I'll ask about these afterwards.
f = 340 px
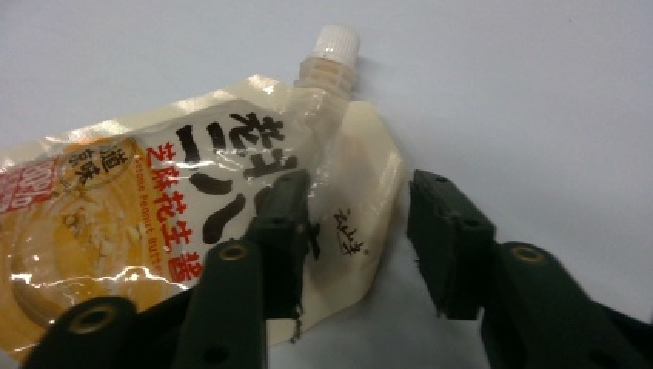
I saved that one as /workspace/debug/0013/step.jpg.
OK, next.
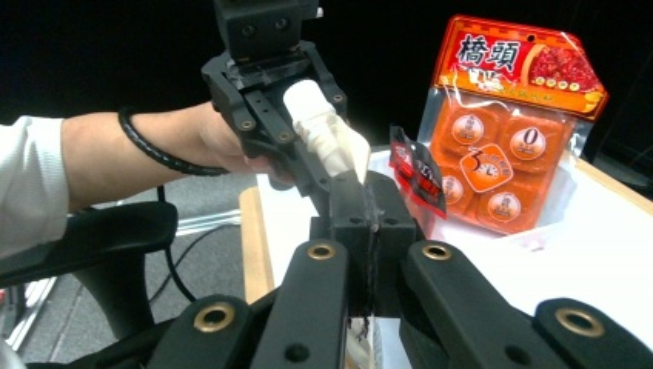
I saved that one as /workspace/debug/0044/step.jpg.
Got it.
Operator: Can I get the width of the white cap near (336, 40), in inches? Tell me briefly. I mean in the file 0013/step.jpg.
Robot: About 0.7 in across.
